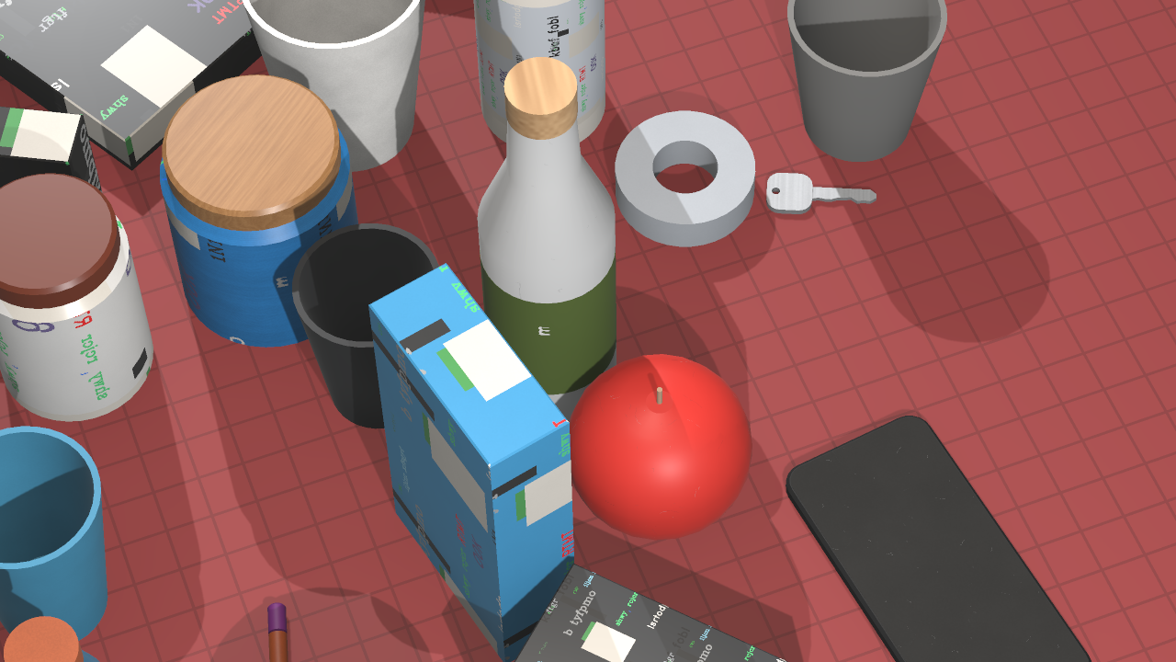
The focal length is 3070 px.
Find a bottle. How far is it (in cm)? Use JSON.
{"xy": [549, 239], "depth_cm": 131.1}
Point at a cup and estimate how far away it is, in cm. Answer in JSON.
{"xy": [43, 521], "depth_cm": 138.3}
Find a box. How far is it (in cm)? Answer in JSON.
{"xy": [474, 456], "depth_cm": 124.0}
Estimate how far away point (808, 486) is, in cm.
141.2
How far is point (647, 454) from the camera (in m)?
1.35
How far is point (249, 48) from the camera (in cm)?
154.9
